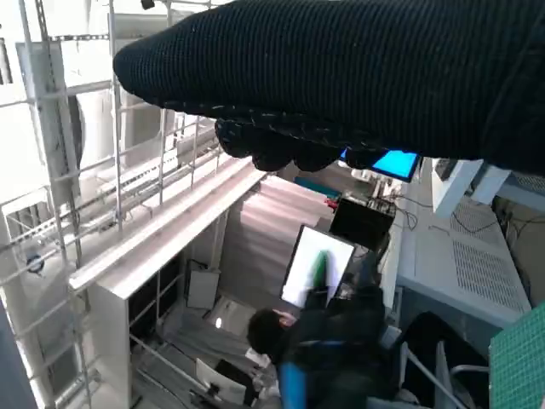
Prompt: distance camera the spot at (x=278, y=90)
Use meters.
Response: 0.066

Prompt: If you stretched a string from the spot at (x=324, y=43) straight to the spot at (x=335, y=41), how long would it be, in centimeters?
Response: 0.2

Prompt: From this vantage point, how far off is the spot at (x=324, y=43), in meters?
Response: 0.061

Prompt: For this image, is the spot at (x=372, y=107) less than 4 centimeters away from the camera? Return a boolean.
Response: False

